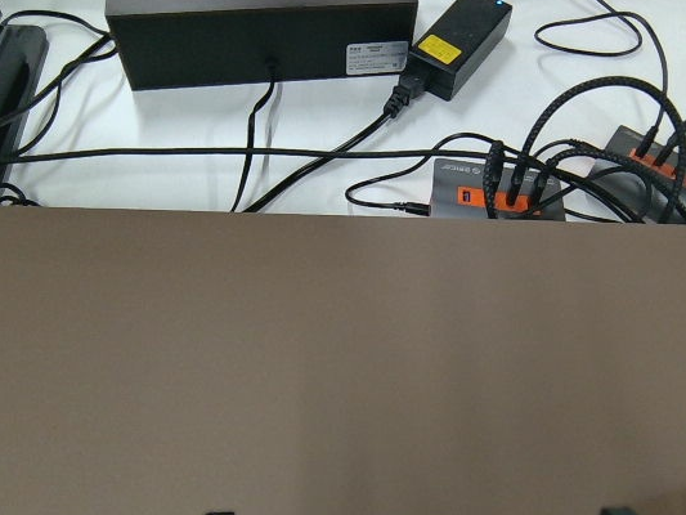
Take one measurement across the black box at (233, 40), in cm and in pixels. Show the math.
Real size ≈ 22.0 cm
Endpoints: (116, 40), (409, 40)
Size in pixels = 409 - 116 = 293 px
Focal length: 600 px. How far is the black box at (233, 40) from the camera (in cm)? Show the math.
Depth = focal length × real size / size in pixels = 600 × 22.0 / 293 = 45.1 cm
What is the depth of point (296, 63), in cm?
47.5
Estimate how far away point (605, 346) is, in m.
0.323
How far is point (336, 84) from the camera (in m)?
0.491
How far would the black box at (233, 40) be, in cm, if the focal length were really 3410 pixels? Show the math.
Depth = focal length × real size / size in pixels = 3410 × 22.0 / 293 = 256.0 cm
